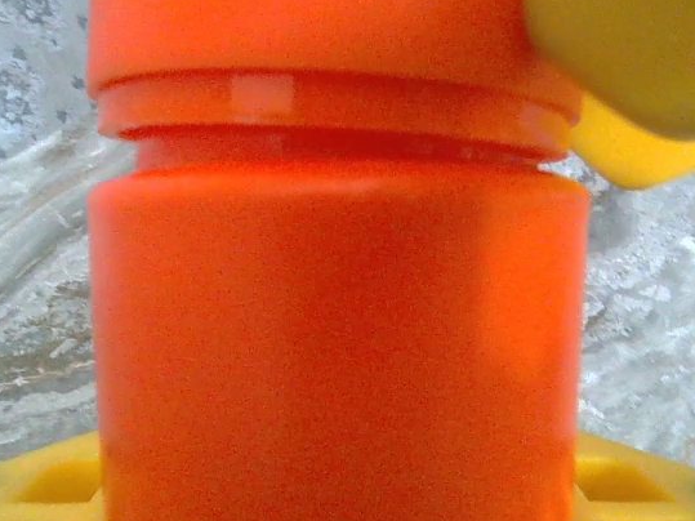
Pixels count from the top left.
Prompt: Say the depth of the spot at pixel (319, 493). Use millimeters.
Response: 48mm

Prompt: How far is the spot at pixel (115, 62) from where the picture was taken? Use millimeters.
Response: 48mm

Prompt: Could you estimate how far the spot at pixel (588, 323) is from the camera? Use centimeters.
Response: 29.0cm

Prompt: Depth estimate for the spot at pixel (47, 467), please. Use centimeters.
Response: 6.7cm

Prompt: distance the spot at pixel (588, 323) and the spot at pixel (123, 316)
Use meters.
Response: 0.289m

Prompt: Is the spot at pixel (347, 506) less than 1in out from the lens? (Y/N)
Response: N

